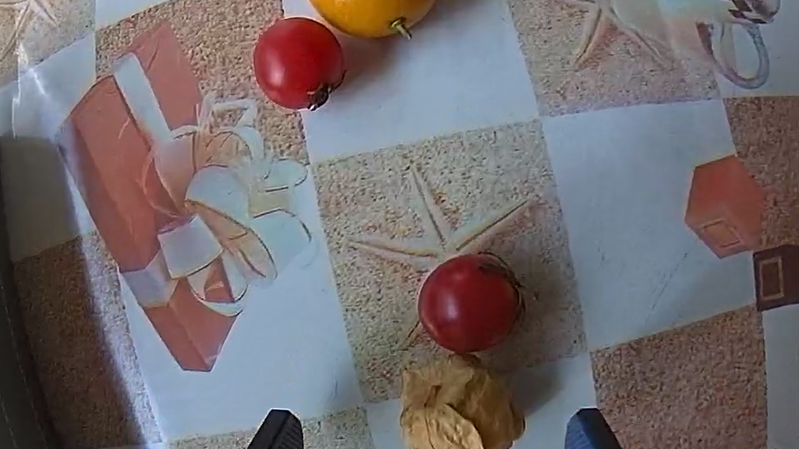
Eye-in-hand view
Query: I'd like to know the width of the red tomato seen at x=468, y=304. Answer in a sentence.
Result: The estimated width of the red tomato seen at x=468, y=304 is 2.4 cm.
Query: depth of the red tomato seen at x=468, y=304
Answer in a sentence.
Result: Measured from the camera, the red tomato seen at x=468, y=304 is 11.0 cm away.
Query: dist the dry husked fruit seen at x=460, y=409 to the red tomato seen at x=468, y=304? Answer in a sentence.
Result: From the dry husked fruit seen at x=460, y=409 to the red tomato seen at x=468, y=304 it is 2.3 cm.
Query: Please report the distance between the lens and the dry husked fruit seen at x=460, y=409. Answer in a sentence.
Result: The camera sees the dry husked fruit seen at x=460, y=409 at a depth of 10.7 cm.
